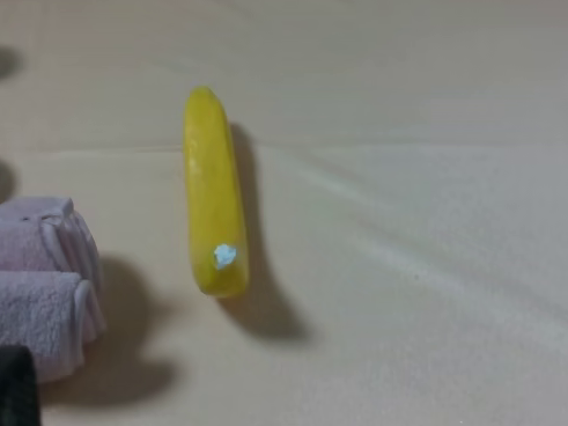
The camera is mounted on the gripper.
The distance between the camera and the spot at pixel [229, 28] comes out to 636 mm.
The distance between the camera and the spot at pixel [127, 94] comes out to 575 mm.
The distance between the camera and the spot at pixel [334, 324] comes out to 435 mm.
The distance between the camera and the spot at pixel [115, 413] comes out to 398 mm.
